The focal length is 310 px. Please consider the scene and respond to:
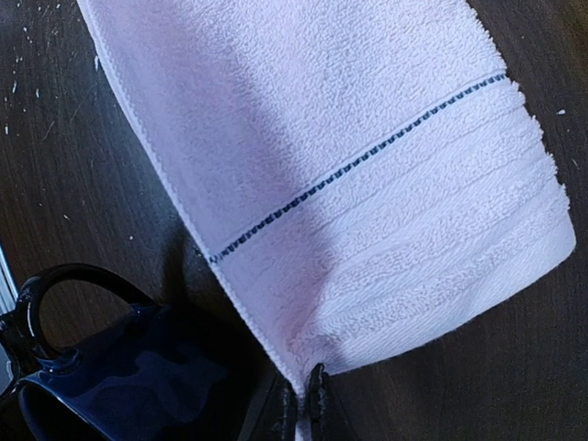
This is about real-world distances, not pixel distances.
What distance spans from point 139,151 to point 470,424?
23.1 centimetres

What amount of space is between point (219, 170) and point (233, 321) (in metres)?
0.072

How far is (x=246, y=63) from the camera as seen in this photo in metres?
0.115

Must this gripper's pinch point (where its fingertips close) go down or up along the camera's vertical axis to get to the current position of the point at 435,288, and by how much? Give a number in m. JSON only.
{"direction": "up", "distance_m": 0.026}

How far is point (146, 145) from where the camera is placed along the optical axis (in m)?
0.126

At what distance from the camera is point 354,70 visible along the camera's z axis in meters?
0.109

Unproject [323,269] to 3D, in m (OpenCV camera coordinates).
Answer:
(0.011, 0.021, 0.128)

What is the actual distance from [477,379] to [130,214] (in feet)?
0.649

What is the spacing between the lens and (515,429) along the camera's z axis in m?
0.127

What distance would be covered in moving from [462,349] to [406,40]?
0.450 ft

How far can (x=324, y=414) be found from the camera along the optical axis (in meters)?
0.066

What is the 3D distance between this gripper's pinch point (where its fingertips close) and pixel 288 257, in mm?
53

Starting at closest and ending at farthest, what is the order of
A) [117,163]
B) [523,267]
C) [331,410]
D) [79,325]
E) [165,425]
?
1. [331,410]
2. [165,425]
3. [523,267]
4. [117,163]
5. [79,325]

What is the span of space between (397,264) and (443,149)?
0.049 m

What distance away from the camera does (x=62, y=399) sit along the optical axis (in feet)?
0.228

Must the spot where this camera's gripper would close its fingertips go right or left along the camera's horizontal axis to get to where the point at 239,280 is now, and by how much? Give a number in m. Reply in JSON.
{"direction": "left", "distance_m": 0.027}

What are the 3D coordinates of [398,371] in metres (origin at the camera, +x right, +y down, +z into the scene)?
(0.048, 0.074, 0.133)

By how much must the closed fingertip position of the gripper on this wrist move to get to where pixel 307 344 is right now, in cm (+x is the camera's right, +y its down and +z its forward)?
(0.2, 0.0, 3.6)

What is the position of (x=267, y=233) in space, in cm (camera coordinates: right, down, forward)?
(-1.3, 0.6, 12.7)

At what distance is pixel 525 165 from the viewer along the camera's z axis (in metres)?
0.104

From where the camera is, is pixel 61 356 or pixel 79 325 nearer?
pixel 61 356

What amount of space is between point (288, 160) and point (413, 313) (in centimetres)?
8.4

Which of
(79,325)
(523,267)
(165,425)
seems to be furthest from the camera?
(79,325)

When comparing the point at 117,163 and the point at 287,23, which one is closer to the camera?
the point at 287,23

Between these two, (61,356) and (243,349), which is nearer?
(61,356)

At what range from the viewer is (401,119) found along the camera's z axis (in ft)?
0.363

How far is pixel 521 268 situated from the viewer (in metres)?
0.113
